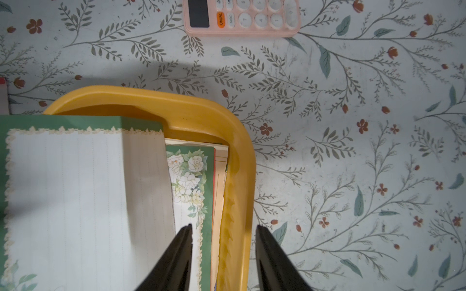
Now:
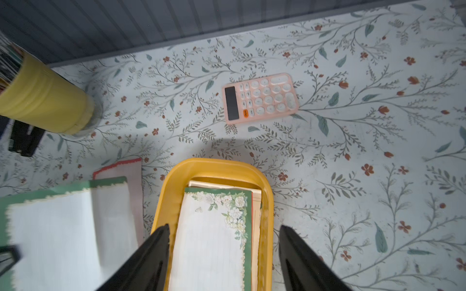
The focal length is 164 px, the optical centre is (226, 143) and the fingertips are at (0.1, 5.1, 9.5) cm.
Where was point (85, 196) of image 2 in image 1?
out of view
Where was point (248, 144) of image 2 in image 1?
[220, 77]
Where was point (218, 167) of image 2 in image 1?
[166, 110]
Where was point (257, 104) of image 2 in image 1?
[241, 8]
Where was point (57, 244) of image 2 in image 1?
out of view
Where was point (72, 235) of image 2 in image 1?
out of view
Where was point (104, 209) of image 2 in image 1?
out of view
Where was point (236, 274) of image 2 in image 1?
[192, 262]
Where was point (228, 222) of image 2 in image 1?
[177, 194]
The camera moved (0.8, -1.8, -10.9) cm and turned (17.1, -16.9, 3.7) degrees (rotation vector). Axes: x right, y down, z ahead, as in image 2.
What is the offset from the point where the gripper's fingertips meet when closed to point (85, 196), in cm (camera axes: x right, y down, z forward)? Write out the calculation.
Same point in image 1: out of view, so can't triangulate
Estimated depth ≈ 18.1 cm
Right of the camera ≈ -15.6 cm
Down from the camera ≈ 5.6 cm
From the fingertips = (right, down, depth) - fingertips = (-15.6, 5.6, 18.1) - (0.1, 5.1, 9.5) = (-15.7, 0.5, 8.6) cm
Would closing now pinch that exact spot? no
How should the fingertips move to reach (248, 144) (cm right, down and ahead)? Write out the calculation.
Same point in image 1: (220, 77)
Lens distortion: small
Without the rotation = (220, 77) rotated by (-17.1, 16.9, -3.7) degrees = (266, 127)
Shift in x = 266 - 248 = 18 px
Pixels from centre = 266 - 226 = 40 px
Depth = (focal length · move right - pixels from centre · move ahead) / shift = (164 · 0.8 - 40 · (-10.9)) / 18 = (131.2 - (-436)) / 18 = 567.2 / 18 = 31.5 cm
Right of the camera = (x - centre x) · depth / focal length = (248 - 226) · 31.5 / 164 = 4.2 cm
Down from the camera = (y - centre y) · depth / focal length = (144 - 143) · 31.5 / 164 = 0.2 cm
From the fingertips = (right, down, depth) - fingertips = (4.2, 0.2, 31.5) - (0.1, 5.1, 9.5) = (4.1, -4.9, 22.0) cm
Would closing now pinch that exact spot? no
